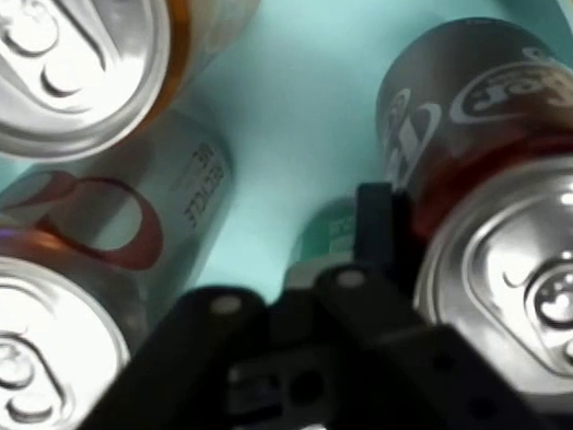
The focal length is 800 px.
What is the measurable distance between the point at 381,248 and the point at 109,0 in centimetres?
6.8

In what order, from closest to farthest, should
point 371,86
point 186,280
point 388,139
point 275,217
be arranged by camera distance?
point 388,139, point 186,280, point 371,86, point 275,217

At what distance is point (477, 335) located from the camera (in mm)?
142

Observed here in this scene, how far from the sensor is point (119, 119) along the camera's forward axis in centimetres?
16.3

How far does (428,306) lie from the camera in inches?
5.55

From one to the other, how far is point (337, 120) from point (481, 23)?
77mm

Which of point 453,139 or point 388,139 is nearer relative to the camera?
point 453,139

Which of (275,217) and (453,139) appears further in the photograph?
(275,217)

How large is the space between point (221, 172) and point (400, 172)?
10.8 cm

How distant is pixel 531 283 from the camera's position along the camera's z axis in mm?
138

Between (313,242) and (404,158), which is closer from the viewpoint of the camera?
(404,158)

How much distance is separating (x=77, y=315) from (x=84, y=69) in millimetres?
55

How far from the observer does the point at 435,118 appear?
16.5cm

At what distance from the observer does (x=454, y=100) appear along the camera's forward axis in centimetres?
16.6

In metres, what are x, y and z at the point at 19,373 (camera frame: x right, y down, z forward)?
(-0.058, 0.034, 0.188)

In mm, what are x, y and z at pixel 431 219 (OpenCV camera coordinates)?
(26, 1, 141)

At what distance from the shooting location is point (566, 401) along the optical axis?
0.477 feet

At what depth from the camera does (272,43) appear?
0.260 metres

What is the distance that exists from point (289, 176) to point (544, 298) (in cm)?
15.2

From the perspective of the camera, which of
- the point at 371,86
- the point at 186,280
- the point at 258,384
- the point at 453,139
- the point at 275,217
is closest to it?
the point at 258,384

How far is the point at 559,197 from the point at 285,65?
0.475 feet

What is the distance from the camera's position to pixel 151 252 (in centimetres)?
20.4

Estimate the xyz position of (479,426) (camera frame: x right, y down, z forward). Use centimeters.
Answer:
(2.1, 2.3, 8.6)
